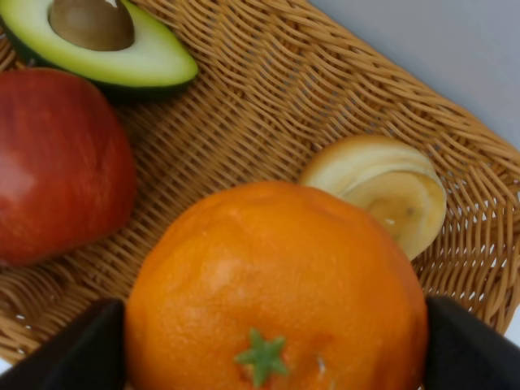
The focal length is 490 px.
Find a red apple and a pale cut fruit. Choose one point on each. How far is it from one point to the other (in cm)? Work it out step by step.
Red apple: pixel (67, 166), depth ~ 17.6 cm
Pale cut fruit: pixel (378, 174), depth ~ 19.7 cm
Difference in the image plane ~ 11.6 cm
Depth difference = 19.7 - 17.6 = 2.1 cm
Distance = sqrt(difference in the image plane**2 + depth difference**2) = sqrt(11.6**2 + 2.1**2) = 11.8 cm
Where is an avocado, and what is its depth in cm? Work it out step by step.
Pixel: (107, 42)
Edge pixels: (16, 50), (186, 50)
Span in pixels = 186 - 16 = 170 px
Real span ~ 7.5 cm
Distance = focal length * real span / span in pixels = 490 * 7.5 / 170 = 21.6 cm
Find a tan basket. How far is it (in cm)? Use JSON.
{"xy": [288, 84], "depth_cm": 24.3}
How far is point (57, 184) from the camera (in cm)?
17.4
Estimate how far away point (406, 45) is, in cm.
22.0
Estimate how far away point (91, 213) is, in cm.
18.6
